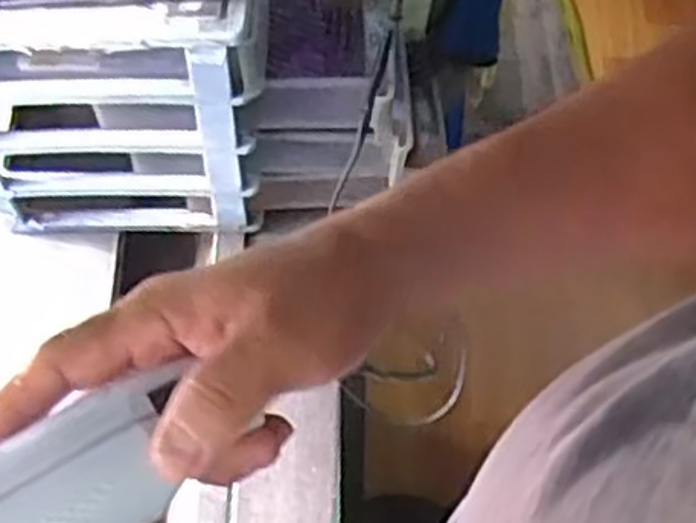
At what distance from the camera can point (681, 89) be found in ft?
1.210

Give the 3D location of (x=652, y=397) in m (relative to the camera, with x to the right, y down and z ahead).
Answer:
(0.109, 0.048, 0.360)

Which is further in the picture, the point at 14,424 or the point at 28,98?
the point at 28,98

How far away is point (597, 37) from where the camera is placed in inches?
76.01

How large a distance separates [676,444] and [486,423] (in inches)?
41.98

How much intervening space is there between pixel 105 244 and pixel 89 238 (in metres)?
0.015

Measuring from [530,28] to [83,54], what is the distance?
1267mm

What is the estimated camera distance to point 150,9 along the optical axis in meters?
0.573

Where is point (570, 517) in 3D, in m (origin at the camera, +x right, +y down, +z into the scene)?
(0.076, 0.088, 0.346)

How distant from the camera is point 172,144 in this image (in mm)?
690

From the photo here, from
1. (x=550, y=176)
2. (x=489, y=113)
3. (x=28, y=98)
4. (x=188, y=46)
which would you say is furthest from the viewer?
(x=489, y=113)

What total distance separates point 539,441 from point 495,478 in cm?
3.0

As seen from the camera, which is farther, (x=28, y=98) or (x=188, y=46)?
(x=28, y=98)

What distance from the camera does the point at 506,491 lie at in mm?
392

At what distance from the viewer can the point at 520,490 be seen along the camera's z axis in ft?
1.250

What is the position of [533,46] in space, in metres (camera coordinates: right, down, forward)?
(0.328, -0.381, 1.732)

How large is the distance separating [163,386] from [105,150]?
0.420 m

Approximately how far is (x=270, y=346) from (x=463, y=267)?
0.283ft

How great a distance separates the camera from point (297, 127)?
68.8cm

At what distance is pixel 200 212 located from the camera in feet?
2.606

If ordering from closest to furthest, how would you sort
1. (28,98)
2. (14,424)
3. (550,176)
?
(14,424) → (550,176) → (28,98)

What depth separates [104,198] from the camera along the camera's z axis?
0.767 m
